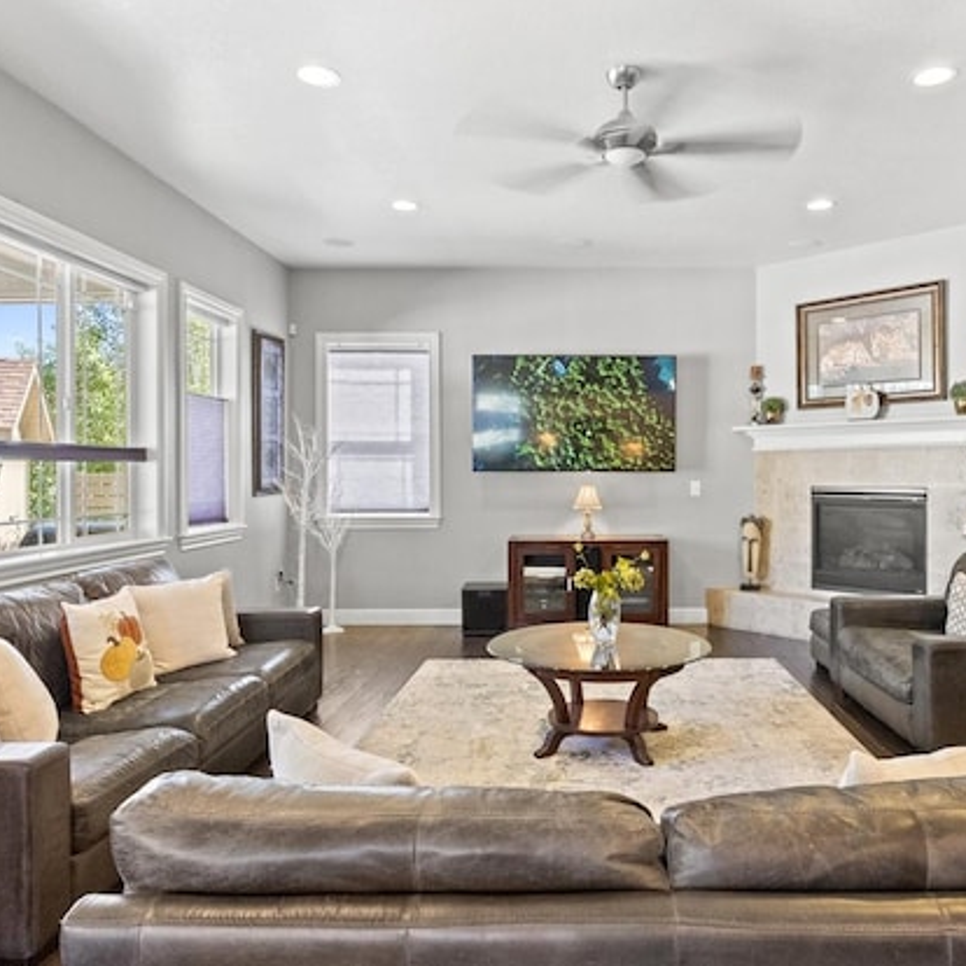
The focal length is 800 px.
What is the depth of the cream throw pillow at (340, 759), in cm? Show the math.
Edges: (265, 729), (419, 782)
True size ≈ 30.9 cm
Size in the image = √((419 - 265)² + (782 - 729)²) = 163 px
Depth = focal length × true size / size in the image = 800 × 30.9 / 163 = 151.7 cm
